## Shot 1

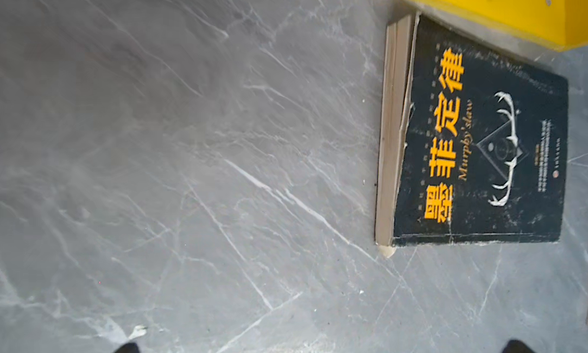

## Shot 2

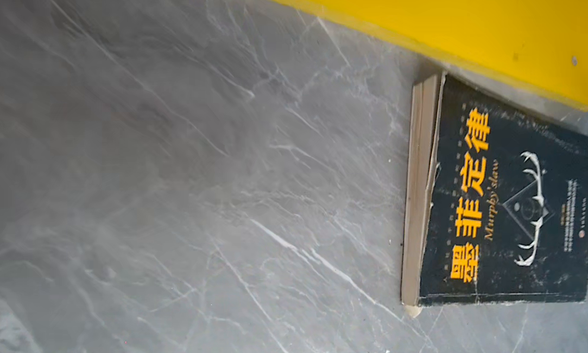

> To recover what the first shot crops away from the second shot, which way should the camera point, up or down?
up
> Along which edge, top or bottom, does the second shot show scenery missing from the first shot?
top
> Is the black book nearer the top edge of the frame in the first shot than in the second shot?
yes
